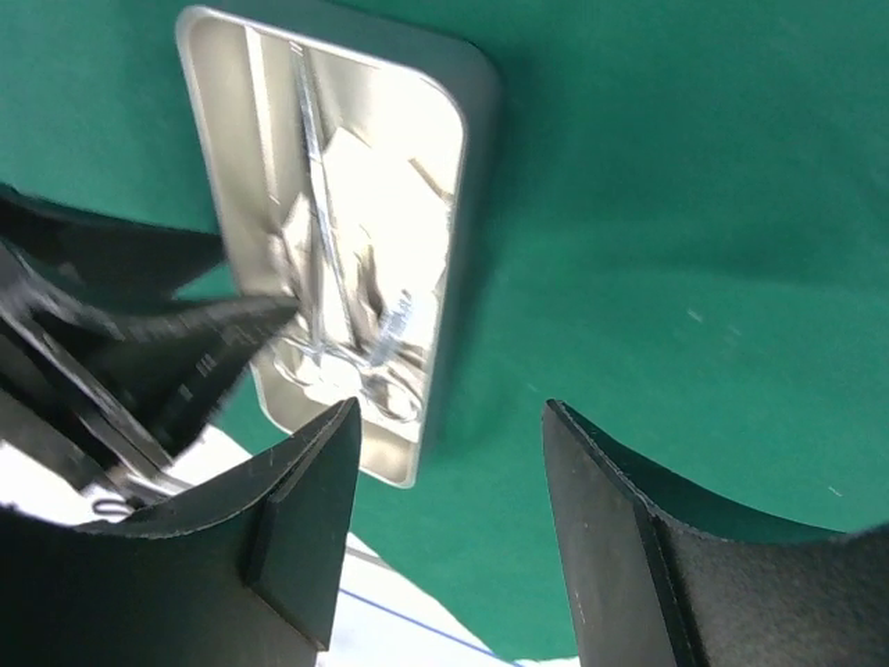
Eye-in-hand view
Measured at the fingertips, my distance to the tray at pixel column 466, row 125 is 7.3 centimeters.
Compared with the jaws, the cloth at pixel column 667, row 209 is off to the right.
Along the gripper's pointing direction, the cloth at pixel column 667, row 209 lies ahead of the fingertips by 4.6 centimeters.
